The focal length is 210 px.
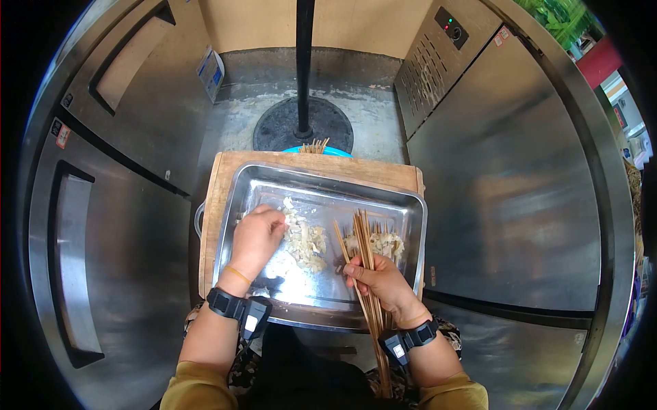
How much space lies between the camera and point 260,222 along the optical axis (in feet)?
0.982

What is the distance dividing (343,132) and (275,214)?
604 millimetres

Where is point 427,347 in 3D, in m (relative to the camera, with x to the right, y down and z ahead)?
(0.143, 0.217, 0.259)

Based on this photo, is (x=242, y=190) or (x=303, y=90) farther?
(x=303, y=90)

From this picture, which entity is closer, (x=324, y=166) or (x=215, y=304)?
(x=215, y=304)

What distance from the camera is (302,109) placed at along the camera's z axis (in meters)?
0.618

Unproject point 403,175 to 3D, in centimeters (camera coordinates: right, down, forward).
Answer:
(15.4, -8.0, 46.8)

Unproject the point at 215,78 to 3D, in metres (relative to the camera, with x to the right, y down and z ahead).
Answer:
(-0.458, -0.498, 0.578)

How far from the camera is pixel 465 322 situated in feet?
1.354

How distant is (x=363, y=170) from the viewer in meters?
0.455

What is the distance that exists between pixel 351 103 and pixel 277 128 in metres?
0.377

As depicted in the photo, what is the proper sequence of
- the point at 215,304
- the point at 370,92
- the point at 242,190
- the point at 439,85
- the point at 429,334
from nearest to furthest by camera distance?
the point at 215,304
the point at 429,334
the point at 242,190
the point at 439,85
the point at 370,92

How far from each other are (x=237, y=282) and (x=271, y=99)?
87.1cm

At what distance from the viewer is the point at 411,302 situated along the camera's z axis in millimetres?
280

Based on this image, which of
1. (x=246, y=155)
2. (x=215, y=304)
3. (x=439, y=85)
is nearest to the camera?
(x=215, y=304)

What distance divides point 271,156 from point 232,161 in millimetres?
90

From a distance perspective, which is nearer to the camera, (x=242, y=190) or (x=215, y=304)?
(x=215, y=304)

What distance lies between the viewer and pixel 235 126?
803 mm

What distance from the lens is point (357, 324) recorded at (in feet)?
1.195

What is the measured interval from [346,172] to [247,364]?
44.5cm

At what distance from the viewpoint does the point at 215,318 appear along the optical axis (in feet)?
0.744

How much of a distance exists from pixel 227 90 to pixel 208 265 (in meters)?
0.857

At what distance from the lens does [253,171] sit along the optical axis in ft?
1.296
